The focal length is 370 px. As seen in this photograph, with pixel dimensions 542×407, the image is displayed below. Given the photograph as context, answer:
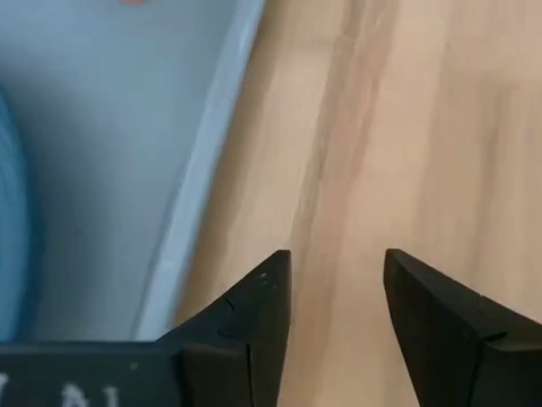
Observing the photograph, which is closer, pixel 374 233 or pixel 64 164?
pixel 374 233

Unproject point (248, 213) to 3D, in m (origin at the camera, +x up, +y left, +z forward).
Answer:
(-0.004, 0.009, 0.152)

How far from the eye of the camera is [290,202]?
0.150 m

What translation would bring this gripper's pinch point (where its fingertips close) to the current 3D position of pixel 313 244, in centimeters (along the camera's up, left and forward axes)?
(0.4, 0.2, 3.8)

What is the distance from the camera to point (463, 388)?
0.199 ft

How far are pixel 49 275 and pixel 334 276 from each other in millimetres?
116

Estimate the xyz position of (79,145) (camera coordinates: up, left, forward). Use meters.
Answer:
(0.025, 0.083, 0.167)

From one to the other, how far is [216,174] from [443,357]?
0.114m

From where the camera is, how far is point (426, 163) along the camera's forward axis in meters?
0.147

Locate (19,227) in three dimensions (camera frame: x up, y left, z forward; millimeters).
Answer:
(-10, 102, 157)

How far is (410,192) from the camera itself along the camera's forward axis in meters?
0.145

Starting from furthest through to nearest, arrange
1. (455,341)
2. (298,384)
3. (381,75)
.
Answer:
(381,75) → (298,384) → (455,341)

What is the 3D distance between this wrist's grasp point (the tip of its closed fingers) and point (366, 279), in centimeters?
3.8

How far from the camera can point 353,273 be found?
14.1 cm

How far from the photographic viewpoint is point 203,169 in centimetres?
15.5

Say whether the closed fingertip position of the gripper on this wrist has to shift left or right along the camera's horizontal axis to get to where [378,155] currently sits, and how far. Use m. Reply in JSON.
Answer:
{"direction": "right", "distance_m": 0.026}

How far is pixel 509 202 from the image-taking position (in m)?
0.139

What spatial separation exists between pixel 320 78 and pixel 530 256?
11.3 centimetres

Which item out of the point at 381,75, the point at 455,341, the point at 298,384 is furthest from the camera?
the point at 381,75

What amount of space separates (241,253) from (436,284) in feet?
0.282

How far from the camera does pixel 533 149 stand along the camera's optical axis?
142 millimetres

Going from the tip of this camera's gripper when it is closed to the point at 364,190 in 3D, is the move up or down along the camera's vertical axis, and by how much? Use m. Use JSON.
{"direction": "up", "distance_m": 0.025}

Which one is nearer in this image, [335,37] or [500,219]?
[500,219]

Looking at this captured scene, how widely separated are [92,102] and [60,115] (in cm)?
1.5

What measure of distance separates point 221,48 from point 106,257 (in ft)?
0.338

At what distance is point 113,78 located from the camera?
17.2cm
